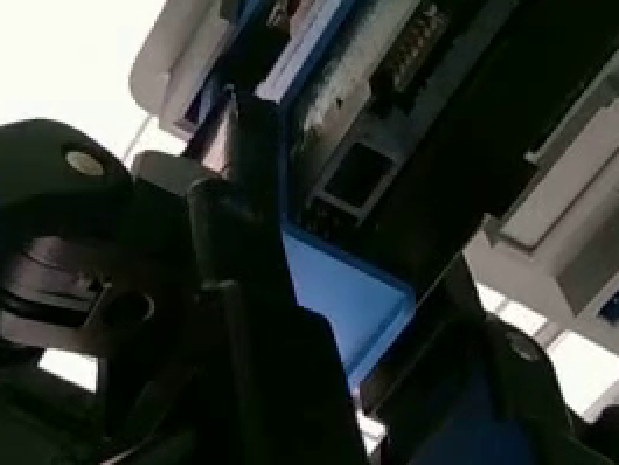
Given 5 cm, is the spot at pixel [286, 440] nearer the camera than that? Yes or no? no
Give me the range from the camera to the spot at pixel [526, 36]. Report lengths in cm. Just the number. 10.9
Range to the spot at pixel [342, 118]? Report lengths in cm. Just the number. 12.3
Is it the case that the spot at pixel [421, 162] lies farther from the camera than the spot at pixel [564, 199]? Yes or no? no
In this picture, how far from the camera is the spot at pixel [38, 43]? Report lengths in cm. Just the number. 26.7
